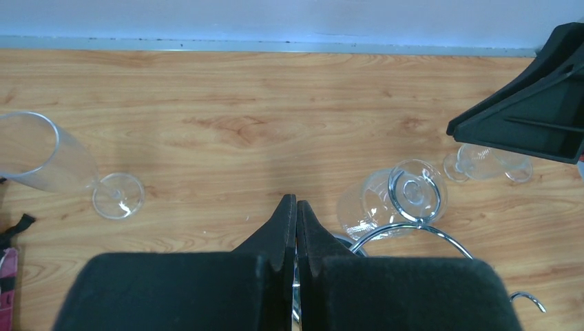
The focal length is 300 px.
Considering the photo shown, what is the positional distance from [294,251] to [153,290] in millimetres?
57

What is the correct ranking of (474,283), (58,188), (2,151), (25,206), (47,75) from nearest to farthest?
(474,283)
(2,151)
(58,188)
(25,206)
(47,75)

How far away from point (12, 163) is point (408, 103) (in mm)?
565

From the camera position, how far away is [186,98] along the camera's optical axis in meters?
0.48

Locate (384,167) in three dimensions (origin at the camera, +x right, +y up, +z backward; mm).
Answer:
(152, 2, -518)

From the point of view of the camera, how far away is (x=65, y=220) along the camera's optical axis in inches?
15.74

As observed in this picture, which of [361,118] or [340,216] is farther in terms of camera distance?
[361,118]

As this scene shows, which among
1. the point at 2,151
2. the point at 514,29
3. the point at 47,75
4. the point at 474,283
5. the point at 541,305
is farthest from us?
the point at 514,29

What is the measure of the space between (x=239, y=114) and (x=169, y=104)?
0.366ft

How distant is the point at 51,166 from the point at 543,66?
40.1 centimetres

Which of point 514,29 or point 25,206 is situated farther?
point 514,29

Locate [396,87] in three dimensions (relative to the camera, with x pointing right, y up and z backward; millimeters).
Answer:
(191, 155, -572)

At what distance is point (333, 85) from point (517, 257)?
17.61 inches

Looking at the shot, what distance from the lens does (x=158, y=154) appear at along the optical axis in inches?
17.66

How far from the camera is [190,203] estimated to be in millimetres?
438

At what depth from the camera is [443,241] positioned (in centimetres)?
50.0

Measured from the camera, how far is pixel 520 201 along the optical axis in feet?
1.82

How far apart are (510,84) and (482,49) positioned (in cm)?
51.6

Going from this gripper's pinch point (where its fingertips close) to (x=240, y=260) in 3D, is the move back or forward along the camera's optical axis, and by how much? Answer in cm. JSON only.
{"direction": "back", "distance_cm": 11.4}

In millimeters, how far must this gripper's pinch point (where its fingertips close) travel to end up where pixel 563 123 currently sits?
215

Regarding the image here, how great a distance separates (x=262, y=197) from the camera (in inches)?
18.18

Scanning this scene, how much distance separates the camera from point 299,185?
1.569 feet

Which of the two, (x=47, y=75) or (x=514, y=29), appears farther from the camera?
(x=514, y=29)

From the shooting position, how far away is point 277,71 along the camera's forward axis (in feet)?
1.74

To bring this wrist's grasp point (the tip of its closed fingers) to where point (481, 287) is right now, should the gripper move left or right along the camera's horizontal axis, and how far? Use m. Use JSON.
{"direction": "right", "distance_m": 0.020}

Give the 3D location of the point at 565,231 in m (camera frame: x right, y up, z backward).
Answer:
(0.505, -0.118, -0.553)

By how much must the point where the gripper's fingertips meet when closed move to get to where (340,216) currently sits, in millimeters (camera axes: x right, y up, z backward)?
(70, -59, -329)
